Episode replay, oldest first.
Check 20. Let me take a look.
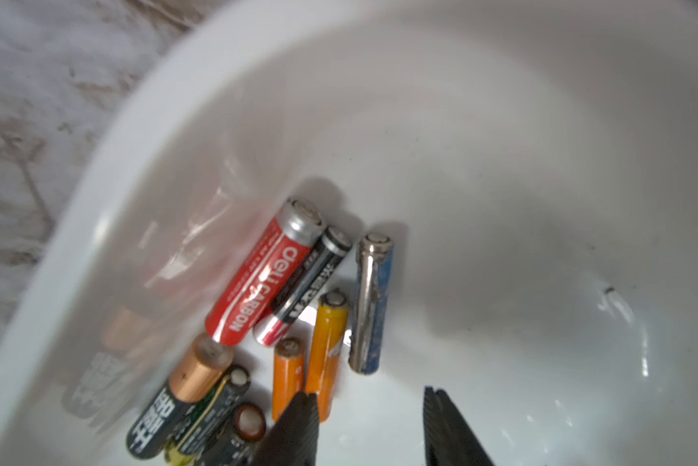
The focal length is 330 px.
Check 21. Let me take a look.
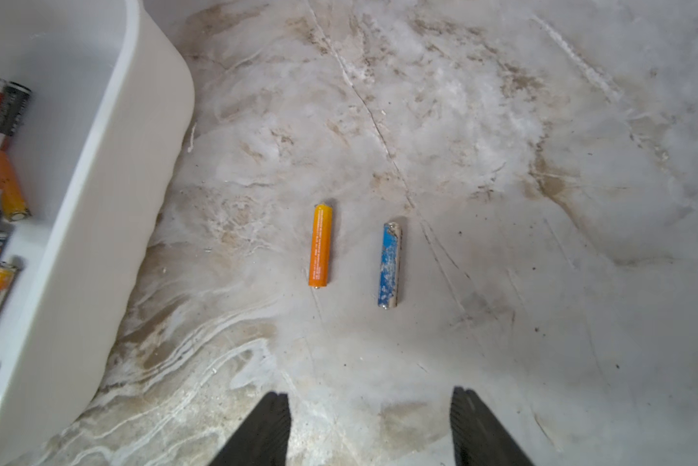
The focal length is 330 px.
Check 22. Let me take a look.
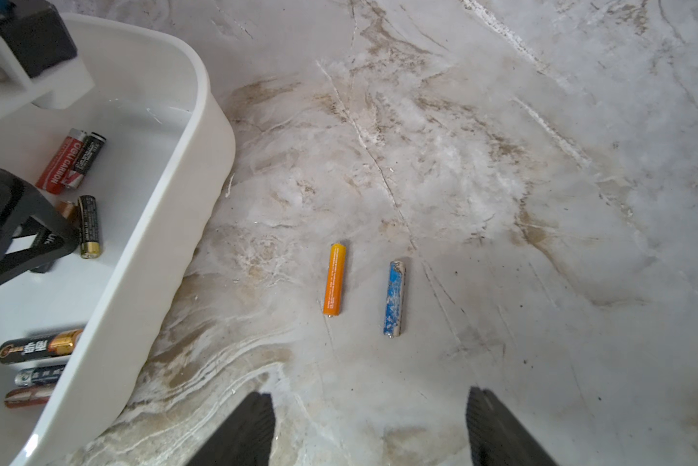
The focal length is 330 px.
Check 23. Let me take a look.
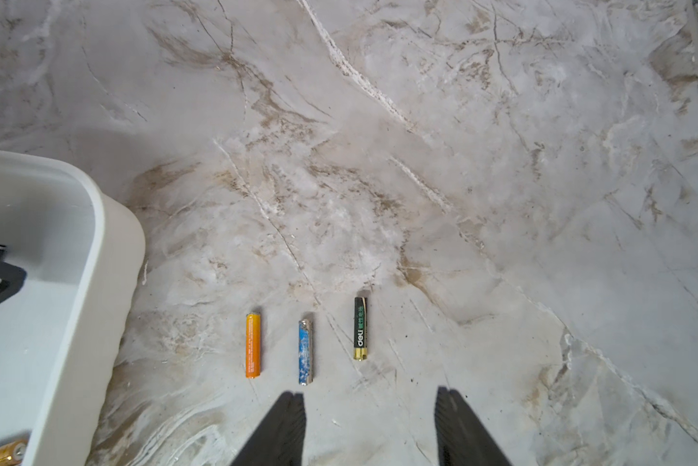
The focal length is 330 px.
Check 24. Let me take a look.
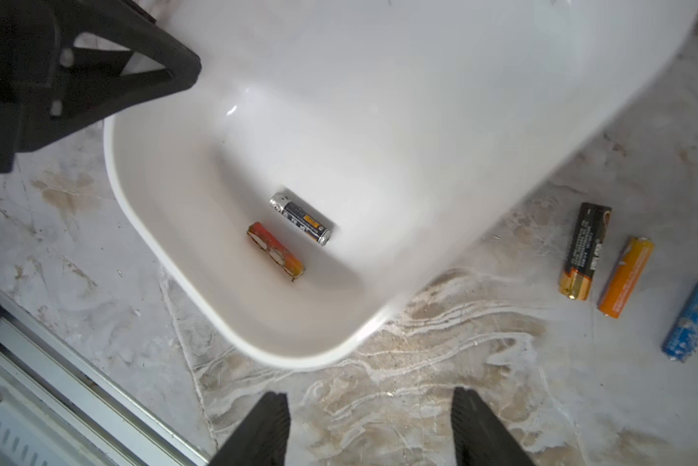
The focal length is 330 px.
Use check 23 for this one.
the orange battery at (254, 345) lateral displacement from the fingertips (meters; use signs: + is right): -0.090
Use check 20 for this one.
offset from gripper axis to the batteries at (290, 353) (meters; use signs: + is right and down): [-0.028, -0.002]
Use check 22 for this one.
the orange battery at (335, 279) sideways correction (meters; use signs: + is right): -0.025
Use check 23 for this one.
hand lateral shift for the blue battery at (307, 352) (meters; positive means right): -0.050
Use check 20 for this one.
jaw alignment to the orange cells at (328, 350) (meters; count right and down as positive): [-0.015, -0.003]
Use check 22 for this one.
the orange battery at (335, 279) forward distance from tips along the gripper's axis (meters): 0.108
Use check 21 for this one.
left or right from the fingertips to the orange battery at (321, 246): left
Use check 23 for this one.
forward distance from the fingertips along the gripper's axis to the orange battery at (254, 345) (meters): 0.117
